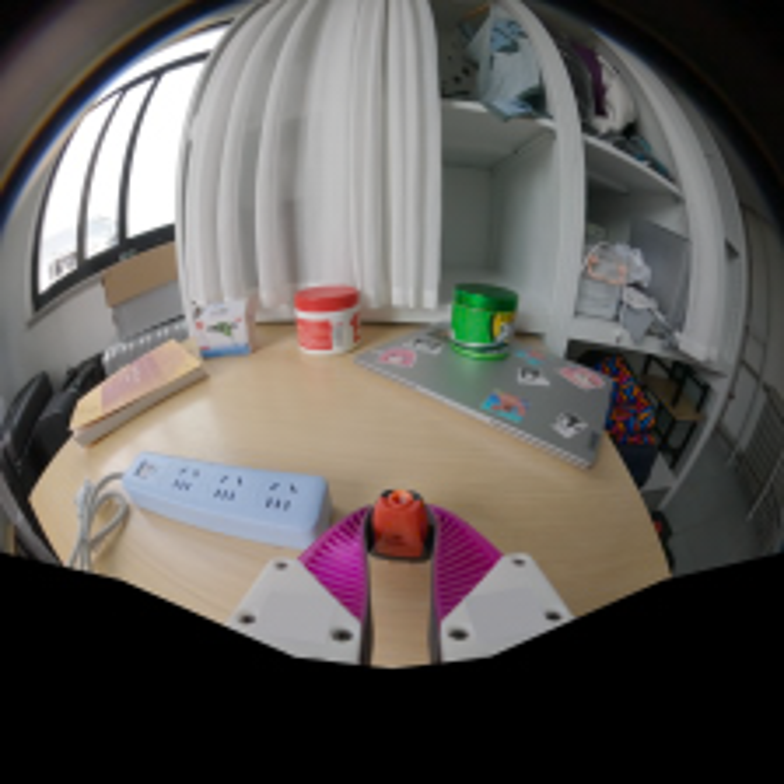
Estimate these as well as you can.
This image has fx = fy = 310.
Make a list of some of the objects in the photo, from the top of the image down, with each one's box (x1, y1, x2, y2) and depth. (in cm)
1. white plastic bag: [612, 245, 651, 287]; 45.5 cm
2. green jar: [452, 284, 518, 360]; 36.7 cm
3. white jar with red lid: [294, 287, 360, 357]; 40.8 cm
4. small white box: [192, 294, 259, 357]; 43.0 cm
5. gray laptop: [357, 326, 612, 469]; 31.9 cm
6. colorful bag: [595, 354, 658, 444]; 59.2 cm
7. white power strip: [122, 452, 332, 550]; 17.5 cm

